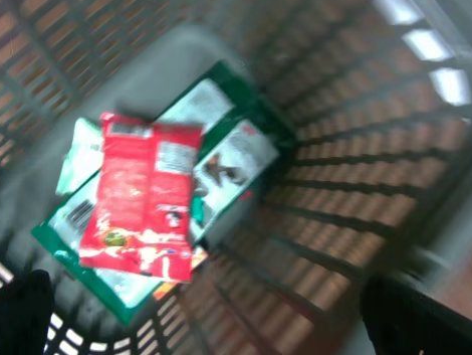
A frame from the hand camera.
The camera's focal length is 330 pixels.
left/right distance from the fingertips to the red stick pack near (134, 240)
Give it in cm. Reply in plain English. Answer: Centering the tool tip on the red stick pack calls for a sideways translation of 7.0 cm left.
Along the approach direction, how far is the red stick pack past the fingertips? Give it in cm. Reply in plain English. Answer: Along the tool axis, the red stick pack sits beyond the tool tip by 19.1 cm.
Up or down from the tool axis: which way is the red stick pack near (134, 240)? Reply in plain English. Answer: To aim directly at the red stick pack near (134, 240), the end effector must shift, in its own frame, down.
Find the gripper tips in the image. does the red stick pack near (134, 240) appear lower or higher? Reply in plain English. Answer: The red stick pack near (134, 240) is higher in the image.
